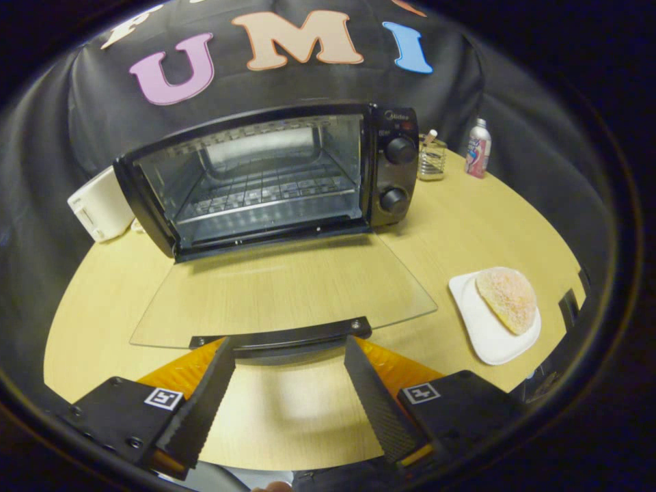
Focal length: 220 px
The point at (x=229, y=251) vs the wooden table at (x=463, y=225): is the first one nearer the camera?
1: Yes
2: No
1

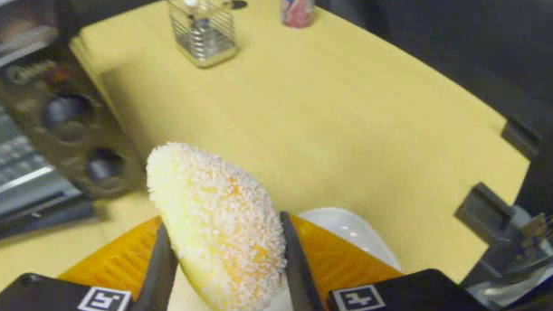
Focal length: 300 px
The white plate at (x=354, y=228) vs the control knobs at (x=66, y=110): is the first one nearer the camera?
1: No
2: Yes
1

